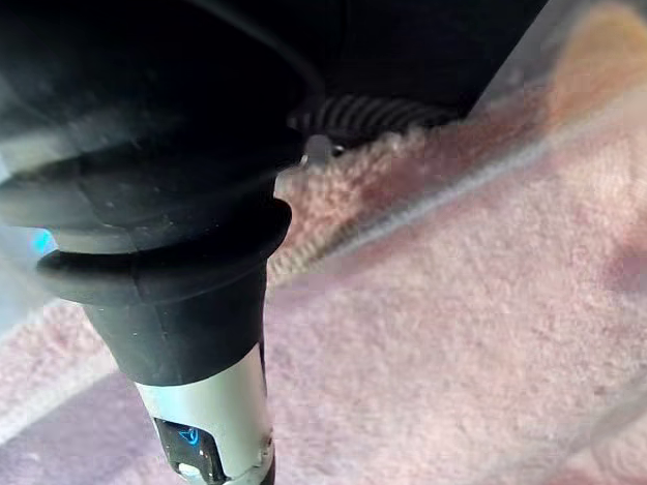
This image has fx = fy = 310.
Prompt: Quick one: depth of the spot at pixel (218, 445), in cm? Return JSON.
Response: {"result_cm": 9.2}

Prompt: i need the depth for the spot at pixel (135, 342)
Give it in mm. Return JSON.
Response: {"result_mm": 68}

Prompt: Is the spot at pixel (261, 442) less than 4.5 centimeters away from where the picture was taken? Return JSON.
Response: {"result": false}

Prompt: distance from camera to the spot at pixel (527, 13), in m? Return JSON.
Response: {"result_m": 0.074}

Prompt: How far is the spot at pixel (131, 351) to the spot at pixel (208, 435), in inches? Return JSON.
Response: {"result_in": 1.5}

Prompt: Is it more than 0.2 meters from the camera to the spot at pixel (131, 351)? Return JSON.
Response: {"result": false}

